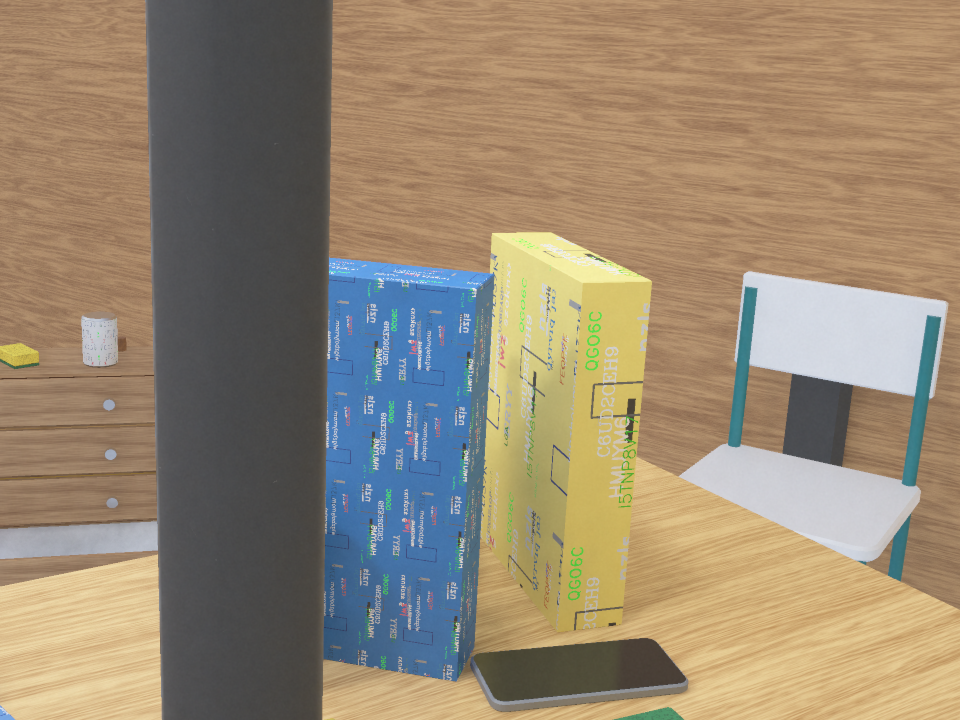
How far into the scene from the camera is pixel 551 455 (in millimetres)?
969

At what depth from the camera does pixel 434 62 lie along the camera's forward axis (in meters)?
3.239

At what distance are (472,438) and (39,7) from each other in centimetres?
357.8

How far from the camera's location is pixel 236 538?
0.452m

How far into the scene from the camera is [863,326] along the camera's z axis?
101.38 inches

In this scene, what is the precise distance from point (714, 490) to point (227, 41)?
220.0 cm

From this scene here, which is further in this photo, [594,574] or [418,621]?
[594,574]

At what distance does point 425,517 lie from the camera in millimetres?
867

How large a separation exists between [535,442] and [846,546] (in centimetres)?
144.6

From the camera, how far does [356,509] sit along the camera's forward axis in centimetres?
87.8

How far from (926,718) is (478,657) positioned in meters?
0.319

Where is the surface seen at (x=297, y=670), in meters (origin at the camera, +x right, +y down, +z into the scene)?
(-0.070, 0.119, 0.478)

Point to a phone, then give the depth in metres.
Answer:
(576, 674), 0.897 metres

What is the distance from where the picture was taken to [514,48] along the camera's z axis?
10.209 ft

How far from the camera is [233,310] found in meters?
0.430

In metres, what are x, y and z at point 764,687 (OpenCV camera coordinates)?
(0.207, 0.238, 0.909)

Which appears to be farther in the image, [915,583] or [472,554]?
[915,583]

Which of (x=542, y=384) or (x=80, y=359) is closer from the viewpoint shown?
(x=542, y=384)
